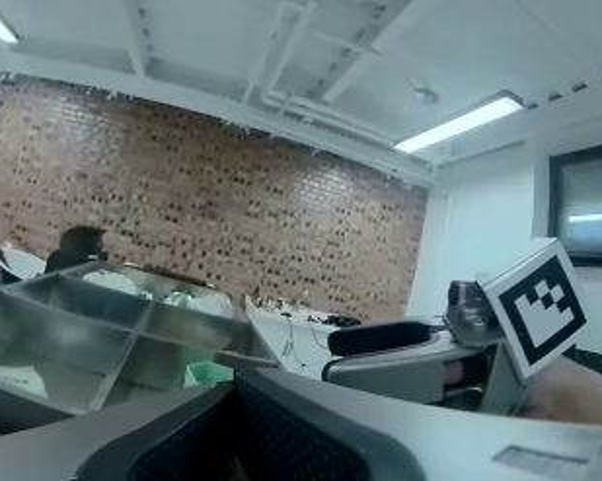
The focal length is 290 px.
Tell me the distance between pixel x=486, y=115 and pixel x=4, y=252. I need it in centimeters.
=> I get 379.2 cm.
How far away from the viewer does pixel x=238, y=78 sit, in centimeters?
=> Around 258.1 cm.
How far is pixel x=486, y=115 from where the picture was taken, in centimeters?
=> Around 183.6 cm.
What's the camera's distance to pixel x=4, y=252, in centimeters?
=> The camera is 163.6 cm from pixel x=4, y=252.
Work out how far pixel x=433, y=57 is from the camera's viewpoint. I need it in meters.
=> Roughly 1.929 m from the viewpoint.
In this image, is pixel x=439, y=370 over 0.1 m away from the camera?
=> yes
